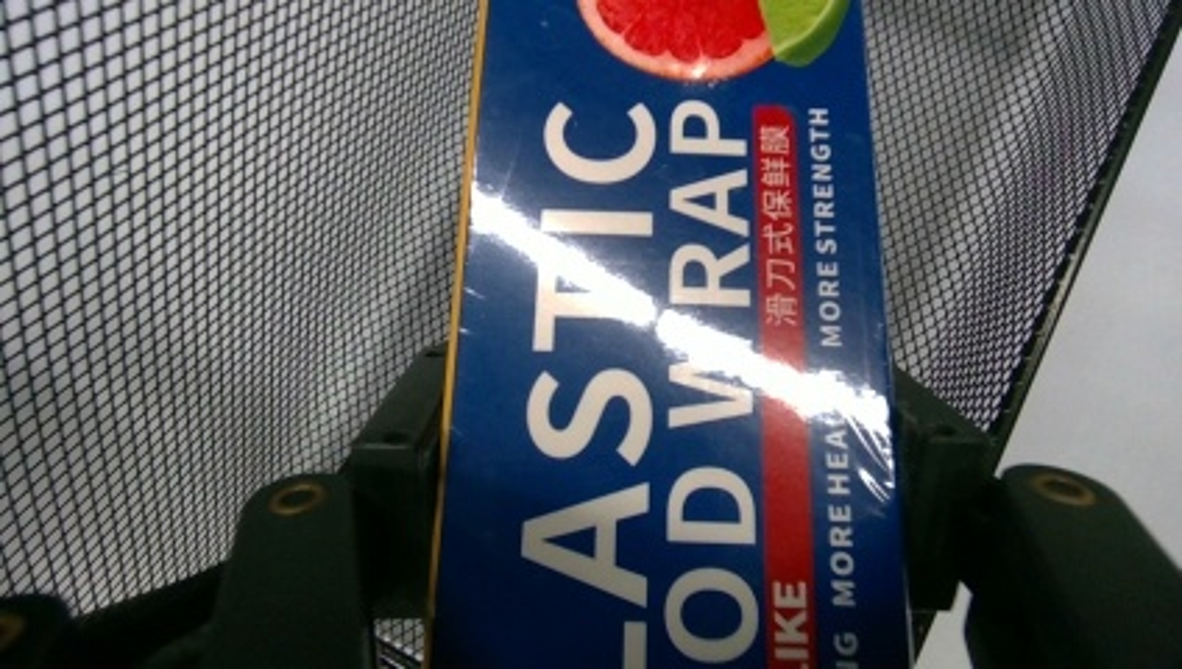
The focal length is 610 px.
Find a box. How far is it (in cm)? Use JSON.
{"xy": [670, 536], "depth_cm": 6.7}
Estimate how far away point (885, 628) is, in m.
0.064
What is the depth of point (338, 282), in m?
0.219
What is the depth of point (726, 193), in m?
0.076
